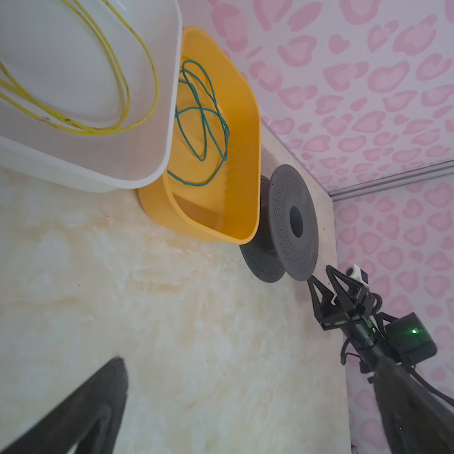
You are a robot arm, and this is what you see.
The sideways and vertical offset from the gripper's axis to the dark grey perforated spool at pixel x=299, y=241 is 98mm to the right and 142mm down.
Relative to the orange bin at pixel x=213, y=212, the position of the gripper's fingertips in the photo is lower.
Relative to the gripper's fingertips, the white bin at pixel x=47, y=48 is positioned 179mm to the left, 120mm up and 216mm forward.
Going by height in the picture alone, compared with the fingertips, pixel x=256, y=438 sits lower.
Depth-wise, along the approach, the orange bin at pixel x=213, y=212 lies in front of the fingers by 286mm.
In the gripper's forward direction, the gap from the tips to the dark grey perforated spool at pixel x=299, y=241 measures 340mm.
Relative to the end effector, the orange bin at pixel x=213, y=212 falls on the left.
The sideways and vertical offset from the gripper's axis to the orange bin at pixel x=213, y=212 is 47mm to the left and 63mm down.
